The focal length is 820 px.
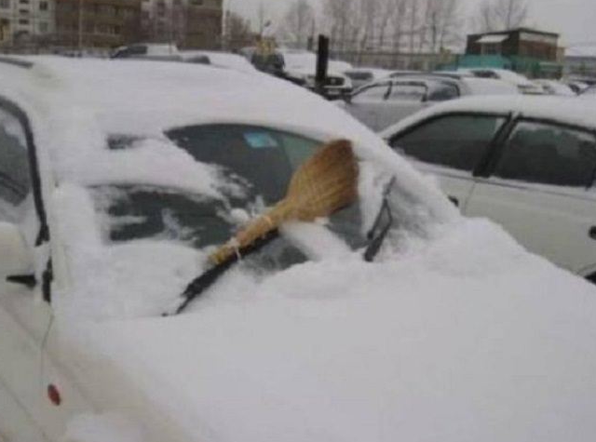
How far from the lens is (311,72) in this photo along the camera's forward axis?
1108 inches

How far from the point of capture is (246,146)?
295 centimetres

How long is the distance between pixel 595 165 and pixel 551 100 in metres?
0.67

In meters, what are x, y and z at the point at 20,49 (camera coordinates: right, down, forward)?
(-15.08, -9.33, 44.19)

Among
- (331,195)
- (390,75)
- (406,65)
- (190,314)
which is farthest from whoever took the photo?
(406,65)

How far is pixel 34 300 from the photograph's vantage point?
2.34 metres

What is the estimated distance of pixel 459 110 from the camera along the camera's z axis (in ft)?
17.6

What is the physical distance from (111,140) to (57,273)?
1.85ft

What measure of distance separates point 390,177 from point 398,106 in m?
8.91

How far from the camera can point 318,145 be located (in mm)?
3140

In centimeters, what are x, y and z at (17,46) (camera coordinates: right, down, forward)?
(-1740, -1085, 5031)

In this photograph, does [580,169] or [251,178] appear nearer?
[251,178]

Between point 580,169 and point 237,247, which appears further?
point 580,169

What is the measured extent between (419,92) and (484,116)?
750 cm

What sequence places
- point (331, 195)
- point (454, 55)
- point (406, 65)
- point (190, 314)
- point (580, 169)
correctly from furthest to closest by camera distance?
point (406, 65), point (454, 55), point (580, 169), point (331, 195), point (190, 314)

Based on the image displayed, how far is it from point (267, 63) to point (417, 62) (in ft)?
154

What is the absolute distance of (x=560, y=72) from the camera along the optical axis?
56698 millimetres

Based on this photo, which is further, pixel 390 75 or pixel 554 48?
pixel 554 48

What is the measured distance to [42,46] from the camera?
56184 millimetres

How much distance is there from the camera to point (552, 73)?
5597cm

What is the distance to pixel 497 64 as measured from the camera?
52135 millimetres

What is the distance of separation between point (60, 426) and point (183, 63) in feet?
6.39

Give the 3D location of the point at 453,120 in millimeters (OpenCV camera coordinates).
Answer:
(1030, -665, 5411)
